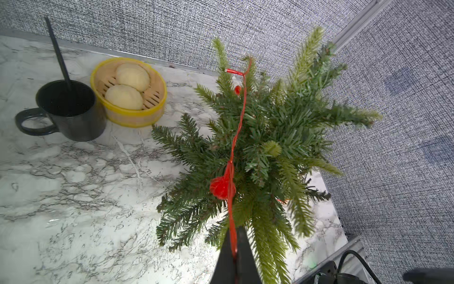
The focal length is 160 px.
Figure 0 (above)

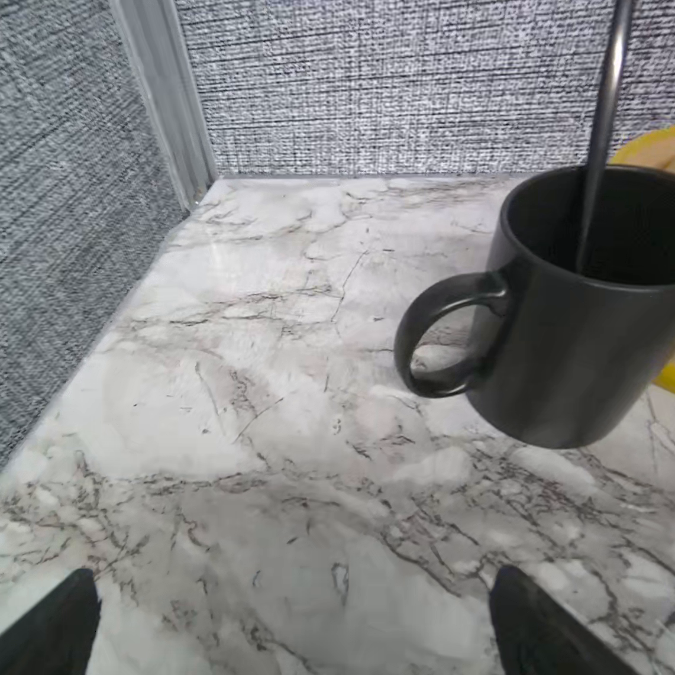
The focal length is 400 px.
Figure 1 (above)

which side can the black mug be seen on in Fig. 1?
Right.
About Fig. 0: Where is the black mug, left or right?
Left.
